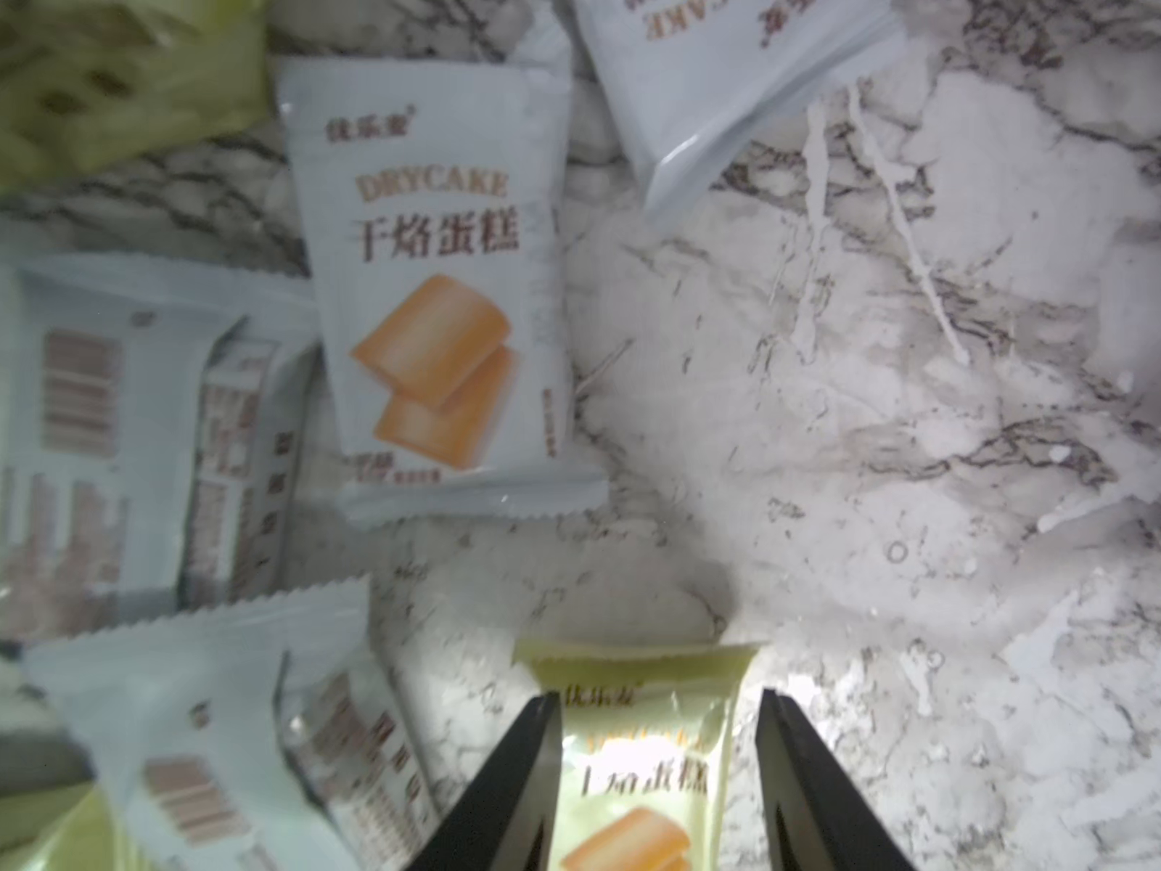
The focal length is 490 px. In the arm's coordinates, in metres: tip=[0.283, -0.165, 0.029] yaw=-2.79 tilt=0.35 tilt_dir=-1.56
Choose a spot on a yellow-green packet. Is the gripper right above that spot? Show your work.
Yellow-green packet: pixel (641, 770)
Spot straight below the gripper: (648, 697)
Offset right in the picture ≈ -0.003 m
Offset up in the picture ≈ -0.016 m
Picture right, in the arm's axes = (cos(yaw), sin(yaw)) = (cos(-2.79), sin(-2.79)) = (-0.939, -0.344)
Picture up, in the arm's axes = (-sin(yaw), cos(yaw)) = (0.344, -0.939)
Move = offset right × picture right + offset up × picture up = -0.003 × (-0.939, -0.344) + (-0.016) × (0.344, -0.939) = (-0.003, 0.016) m
Goal = tip + move = (0.283, -0.165) + (-0.003, 0.016) = (0.280, -0.149) m
Length of the move = √((-0.003)² + 0.016²) = 0.016 m
Lined up (within 0.02 m)? 0.016 < 0.02, so yes
